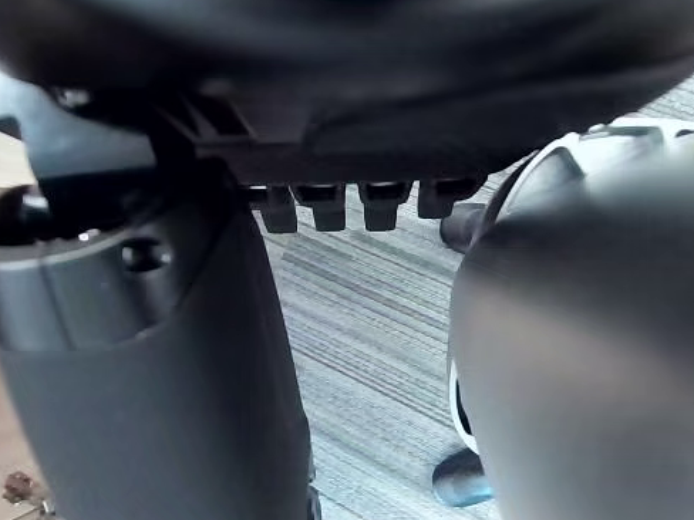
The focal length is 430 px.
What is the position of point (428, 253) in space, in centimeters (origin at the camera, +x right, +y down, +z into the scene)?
(11.4, -0.8, 60.3)

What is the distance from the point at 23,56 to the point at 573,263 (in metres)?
0.11

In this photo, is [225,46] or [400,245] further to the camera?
[400,245]

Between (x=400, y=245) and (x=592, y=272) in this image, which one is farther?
(x=400, y=245)

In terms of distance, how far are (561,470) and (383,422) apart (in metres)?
0.55

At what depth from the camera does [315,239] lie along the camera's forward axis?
64.3 cm

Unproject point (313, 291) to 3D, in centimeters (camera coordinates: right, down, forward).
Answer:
(-5.0, 4.8, 64.1)

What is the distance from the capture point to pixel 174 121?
0.06 m

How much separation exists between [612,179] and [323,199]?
79 mm

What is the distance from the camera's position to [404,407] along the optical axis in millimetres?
603

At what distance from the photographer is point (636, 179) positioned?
0.374 feet

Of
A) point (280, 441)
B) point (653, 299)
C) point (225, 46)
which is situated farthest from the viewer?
point (653, 299)

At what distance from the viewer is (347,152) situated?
66 mm

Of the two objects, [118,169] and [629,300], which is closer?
[118,169]

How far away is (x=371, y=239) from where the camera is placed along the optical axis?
24.51 inches

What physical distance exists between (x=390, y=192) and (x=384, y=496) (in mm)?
620

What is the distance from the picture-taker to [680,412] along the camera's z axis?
7.7cm

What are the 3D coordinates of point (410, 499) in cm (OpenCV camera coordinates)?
(9.1, 34.2, 59.5)

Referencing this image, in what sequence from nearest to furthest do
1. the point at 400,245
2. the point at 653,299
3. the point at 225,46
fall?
the point at 225,46
the point at 653,299
the point at 400,245

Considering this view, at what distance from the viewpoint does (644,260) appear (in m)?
0.10

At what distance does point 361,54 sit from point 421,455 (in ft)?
2.08

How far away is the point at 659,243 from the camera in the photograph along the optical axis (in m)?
0.10

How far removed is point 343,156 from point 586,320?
71 mm
